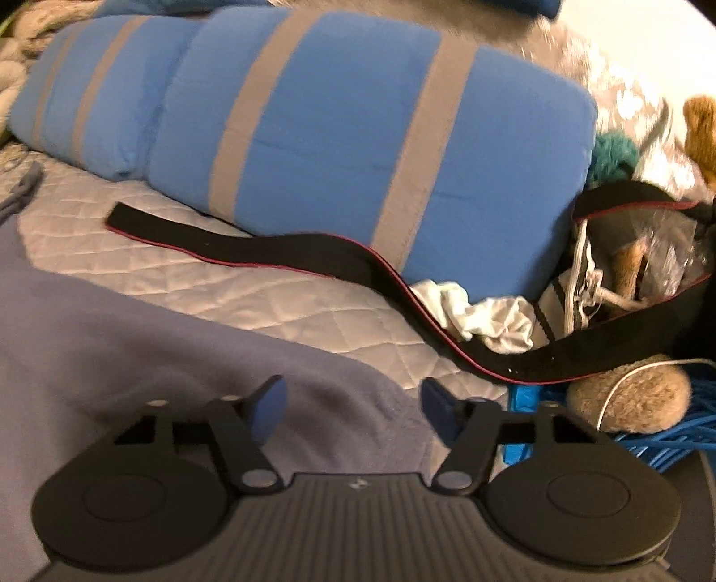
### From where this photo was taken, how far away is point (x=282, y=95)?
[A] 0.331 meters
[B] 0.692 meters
A

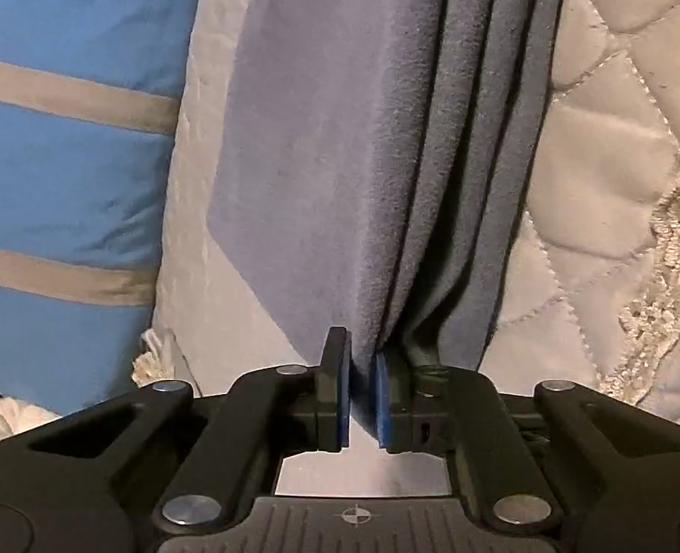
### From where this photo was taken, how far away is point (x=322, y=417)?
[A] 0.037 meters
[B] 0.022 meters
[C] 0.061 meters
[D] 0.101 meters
D

